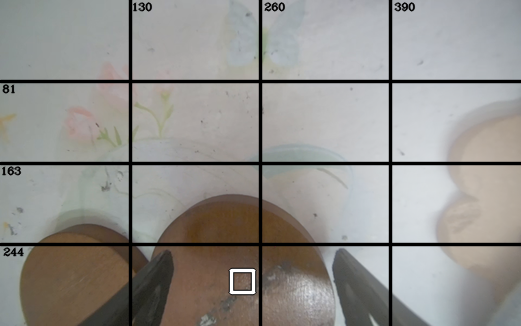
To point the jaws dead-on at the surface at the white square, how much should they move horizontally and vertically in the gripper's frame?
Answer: 5mm to the left, then 16mm down
